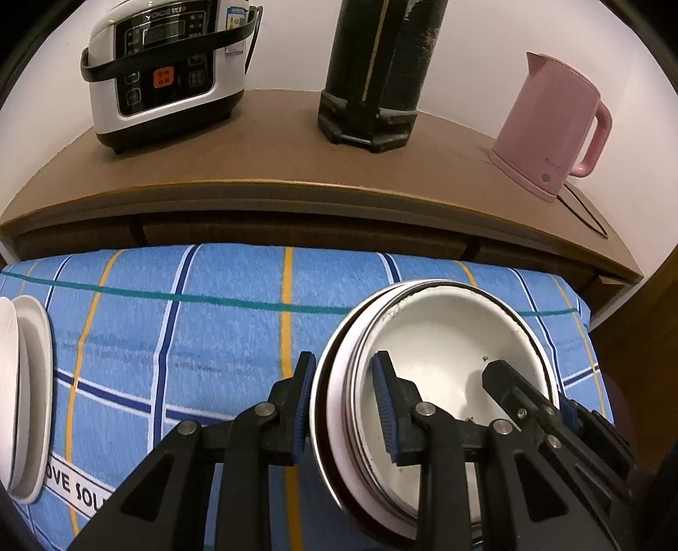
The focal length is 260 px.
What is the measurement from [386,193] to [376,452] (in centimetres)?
17.8

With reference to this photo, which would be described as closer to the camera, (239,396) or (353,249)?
(239,396)

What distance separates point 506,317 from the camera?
11.4 centimetres

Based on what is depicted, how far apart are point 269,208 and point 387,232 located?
0.104 metres

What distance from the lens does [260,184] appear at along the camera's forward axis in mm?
176

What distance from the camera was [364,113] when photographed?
205 millimetres

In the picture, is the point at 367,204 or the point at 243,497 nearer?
the point at 243,497

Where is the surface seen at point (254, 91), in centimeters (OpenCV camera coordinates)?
(-17.3, -39.8, 38.1)

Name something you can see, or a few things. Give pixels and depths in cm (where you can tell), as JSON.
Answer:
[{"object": "pink kettle", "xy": [555, 127]}, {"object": "tall black flask", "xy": [373, 72], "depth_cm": 16.7}, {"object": "rice cooker", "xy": [161, 72]}, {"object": "brown wooden counter", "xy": [276, 170], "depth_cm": 18.7}, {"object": "blue checked cloth", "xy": [204, 331], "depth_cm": 14.6}]

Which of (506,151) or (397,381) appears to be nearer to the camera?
(397,381)

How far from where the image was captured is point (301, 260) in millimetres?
193

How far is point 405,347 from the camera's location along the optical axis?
126 millimetres

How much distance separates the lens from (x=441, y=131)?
371 mm

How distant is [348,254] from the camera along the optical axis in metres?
0.208

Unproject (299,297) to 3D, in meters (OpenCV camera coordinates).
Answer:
(-0.028, 0.004, 0.174)

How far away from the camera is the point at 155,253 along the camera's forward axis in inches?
6.80

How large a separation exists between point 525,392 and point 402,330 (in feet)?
0.226
